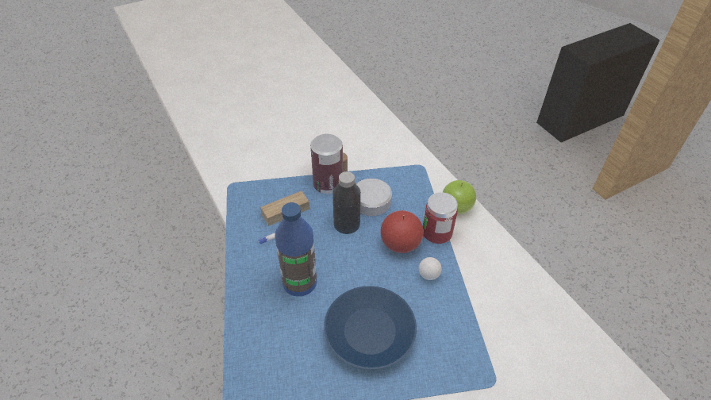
The camera is separated from point x=294, y=281 by 94.8 cm.
Comparing how far the bottle @ x=296, y=251 and the block @ x=275, y=206 are from the camera, the farther is the block.
The distance between the lens and the can @ x=374, y=197 is 110.7 cm.
Of the jar @ x=440, y=217 and point x=66, y=278, the more distant from the viewpoint is point x=66, y=278.
The camera is separated from point x=436, y=220 by 101.4 cm.
